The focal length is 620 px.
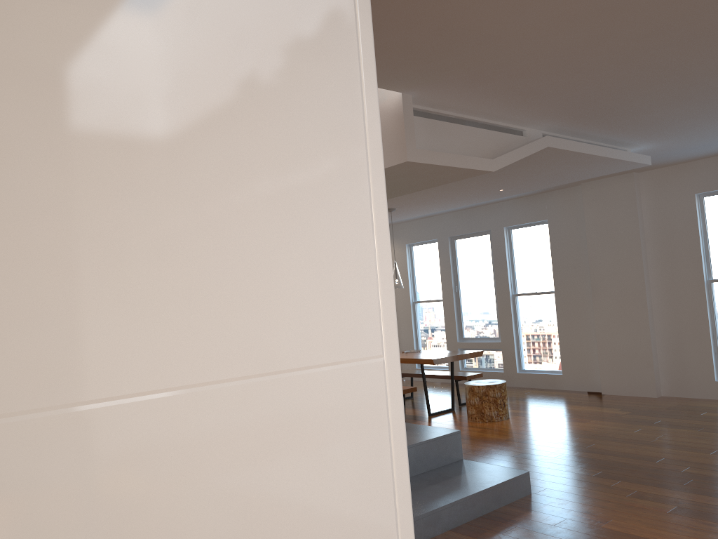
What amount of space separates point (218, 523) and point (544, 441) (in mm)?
5518

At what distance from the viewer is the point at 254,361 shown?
740 millimetres

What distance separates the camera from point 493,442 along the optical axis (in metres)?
5.82

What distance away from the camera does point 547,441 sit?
5.69 meters

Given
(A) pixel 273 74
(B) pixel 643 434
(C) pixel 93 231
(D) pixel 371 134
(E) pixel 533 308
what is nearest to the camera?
(C) pixel 93 231

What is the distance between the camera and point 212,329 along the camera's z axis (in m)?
0.71

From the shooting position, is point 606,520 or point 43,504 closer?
point 43,504

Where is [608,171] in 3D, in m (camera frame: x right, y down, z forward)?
(2.54, -0.99, 6.32)

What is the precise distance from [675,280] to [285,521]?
7559mm

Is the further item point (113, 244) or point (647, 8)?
point (647, 8)

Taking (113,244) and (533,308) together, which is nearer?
(113,244)

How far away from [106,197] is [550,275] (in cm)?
856

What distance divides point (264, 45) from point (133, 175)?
254 millimetres

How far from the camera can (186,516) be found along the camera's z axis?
670 millimetres

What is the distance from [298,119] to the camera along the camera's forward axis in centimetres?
81

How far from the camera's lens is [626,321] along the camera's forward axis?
7620 mm

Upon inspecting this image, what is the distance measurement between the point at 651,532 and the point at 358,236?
3.42 meters

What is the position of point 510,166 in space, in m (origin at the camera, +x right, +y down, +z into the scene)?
(1.38, -0.94, 5.67)

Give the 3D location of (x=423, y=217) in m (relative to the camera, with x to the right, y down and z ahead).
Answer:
(1.06, -0.85, 10.17)

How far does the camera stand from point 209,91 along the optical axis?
734 millimetres

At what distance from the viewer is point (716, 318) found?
23.1 ft

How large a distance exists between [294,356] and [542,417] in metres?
6.53

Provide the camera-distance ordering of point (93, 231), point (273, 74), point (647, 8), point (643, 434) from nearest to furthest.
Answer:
point (93, 231) < point (273, 74) < point (647, 8) < point (643, 434)
